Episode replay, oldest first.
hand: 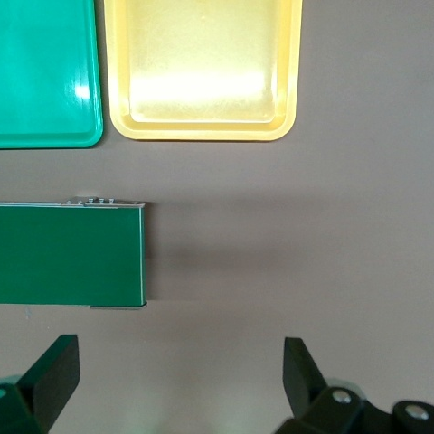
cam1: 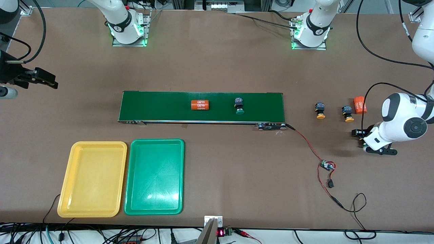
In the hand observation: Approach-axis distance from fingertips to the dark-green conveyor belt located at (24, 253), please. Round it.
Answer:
Roughly 34 centimetres
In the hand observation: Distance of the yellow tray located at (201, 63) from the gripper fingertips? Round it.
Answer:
Roughly 45 centimetres
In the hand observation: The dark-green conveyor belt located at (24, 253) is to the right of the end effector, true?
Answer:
No
